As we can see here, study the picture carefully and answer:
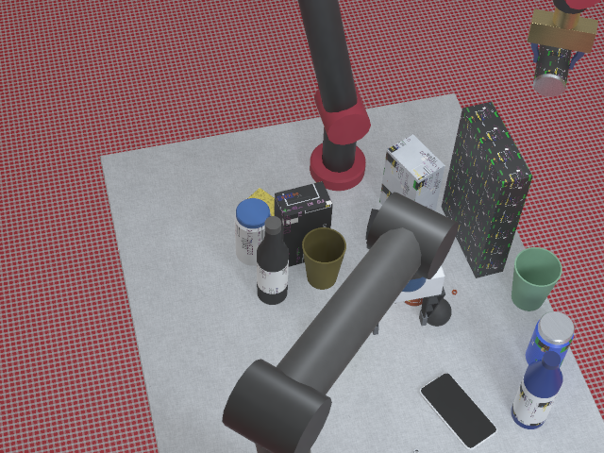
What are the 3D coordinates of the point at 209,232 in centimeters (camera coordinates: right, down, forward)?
(-18.9, 1.2, 227.4)

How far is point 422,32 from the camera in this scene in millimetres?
3957

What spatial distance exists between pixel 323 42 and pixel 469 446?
2.530 ft

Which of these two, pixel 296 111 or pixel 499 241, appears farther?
pixel 296 111

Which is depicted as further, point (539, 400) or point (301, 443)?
point (539, 400)

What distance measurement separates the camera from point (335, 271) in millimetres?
2149

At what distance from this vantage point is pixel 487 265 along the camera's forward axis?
86.56 inches

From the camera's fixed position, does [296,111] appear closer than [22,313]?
No

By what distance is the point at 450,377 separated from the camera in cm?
208.6

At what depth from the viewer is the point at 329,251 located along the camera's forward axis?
7.205ft

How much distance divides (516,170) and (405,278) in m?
0.413

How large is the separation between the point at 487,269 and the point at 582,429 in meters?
0.364

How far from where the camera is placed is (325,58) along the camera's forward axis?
2.043 m

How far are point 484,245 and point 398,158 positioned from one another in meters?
0.238

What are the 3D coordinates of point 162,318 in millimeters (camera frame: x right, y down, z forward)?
(-268, 177, 2152)

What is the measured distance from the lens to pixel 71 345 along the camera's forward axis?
10.422 feet

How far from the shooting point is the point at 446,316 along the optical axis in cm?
212.4
